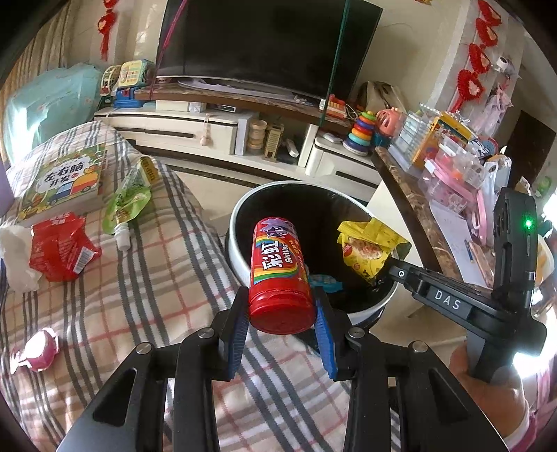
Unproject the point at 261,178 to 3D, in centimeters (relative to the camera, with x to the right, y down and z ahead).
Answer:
(-11.0, -32.4, 123.4)

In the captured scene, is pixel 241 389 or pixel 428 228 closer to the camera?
pixel 241 389

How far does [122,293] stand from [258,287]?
0.139 metres

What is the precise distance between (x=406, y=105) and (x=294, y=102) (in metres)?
0.728

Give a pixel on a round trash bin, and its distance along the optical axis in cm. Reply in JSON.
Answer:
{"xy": [240, 268], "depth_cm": 18.4}

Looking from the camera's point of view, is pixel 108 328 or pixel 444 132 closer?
pixel 108 328

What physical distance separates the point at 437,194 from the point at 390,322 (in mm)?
450

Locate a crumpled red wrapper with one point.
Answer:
(59,250)

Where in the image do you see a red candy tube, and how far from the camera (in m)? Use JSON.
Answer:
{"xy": [278, 271], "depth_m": 0.112}

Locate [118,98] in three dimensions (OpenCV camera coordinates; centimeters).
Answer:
(-112.4, -95.1, 98.4)

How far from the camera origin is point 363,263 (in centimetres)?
21.6

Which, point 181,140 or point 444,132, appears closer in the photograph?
point 444,132

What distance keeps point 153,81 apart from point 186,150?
57.4 cm

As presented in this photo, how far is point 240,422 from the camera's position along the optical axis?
4.50 inches

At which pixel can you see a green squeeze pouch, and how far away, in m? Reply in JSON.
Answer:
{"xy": [127, 205], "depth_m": 0.196}

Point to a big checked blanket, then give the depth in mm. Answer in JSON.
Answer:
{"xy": [149, 277], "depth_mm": 171}

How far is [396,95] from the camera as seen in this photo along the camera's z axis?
98.4 cm

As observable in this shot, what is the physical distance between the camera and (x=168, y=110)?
1001mm

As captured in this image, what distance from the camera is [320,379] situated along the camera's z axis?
159 millimetres

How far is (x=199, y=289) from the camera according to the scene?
17.7 centimetres

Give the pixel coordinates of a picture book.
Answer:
(65, 180)

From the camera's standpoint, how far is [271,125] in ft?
3.584

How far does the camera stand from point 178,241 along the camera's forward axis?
0.204m
